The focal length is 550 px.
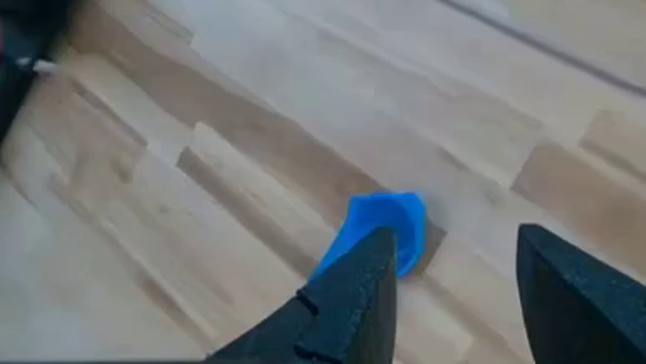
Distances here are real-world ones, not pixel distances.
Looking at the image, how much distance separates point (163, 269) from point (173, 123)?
0.397 ft

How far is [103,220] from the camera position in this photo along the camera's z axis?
522 mm

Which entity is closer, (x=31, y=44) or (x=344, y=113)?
(x=344, y=113)

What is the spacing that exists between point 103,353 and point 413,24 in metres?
0.383

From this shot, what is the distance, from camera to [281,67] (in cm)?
42.3

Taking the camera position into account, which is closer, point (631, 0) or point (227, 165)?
point (631, 0)

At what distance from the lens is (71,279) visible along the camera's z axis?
540 millimetres

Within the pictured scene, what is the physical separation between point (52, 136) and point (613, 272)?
58.3 cm

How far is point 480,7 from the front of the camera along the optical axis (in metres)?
0.336

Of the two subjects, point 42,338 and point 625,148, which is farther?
point 42,338

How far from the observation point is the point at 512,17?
32.4 cm

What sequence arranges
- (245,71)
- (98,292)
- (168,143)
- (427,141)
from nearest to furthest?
(427,141) < (245,71) < (168,143) < (98,292)

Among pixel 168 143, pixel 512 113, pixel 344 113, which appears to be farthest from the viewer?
pixel 168 143

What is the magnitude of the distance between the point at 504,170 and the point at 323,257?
0.143m

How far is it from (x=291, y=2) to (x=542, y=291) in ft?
1.233

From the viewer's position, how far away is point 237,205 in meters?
0.437

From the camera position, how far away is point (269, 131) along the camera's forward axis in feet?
1.393

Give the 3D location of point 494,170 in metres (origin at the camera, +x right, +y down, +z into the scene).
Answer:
(0.106, -0.007, 0.325)

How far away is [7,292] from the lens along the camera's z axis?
0.592 m

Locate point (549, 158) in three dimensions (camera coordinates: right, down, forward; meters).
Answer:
(0.134, -0.014, 0.307)

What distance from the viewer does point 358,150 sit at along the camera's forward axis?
1.247 feet

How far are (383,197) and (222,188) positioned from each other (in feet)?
0.515

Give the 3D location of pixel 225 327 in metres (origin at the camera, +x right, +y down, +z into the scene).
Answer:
(-0.071, 0.110, 0.435)
